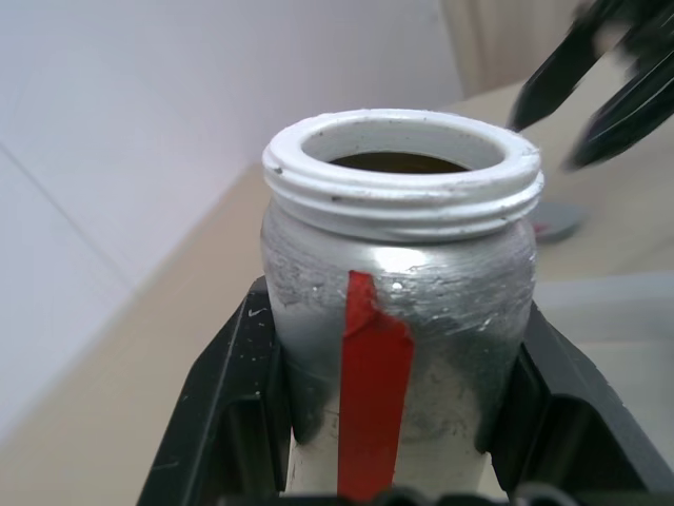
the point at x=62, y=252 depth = 21.8 inches
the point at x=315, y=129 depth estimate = 2.6 inches
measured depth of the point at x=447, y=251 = 2.1 inches
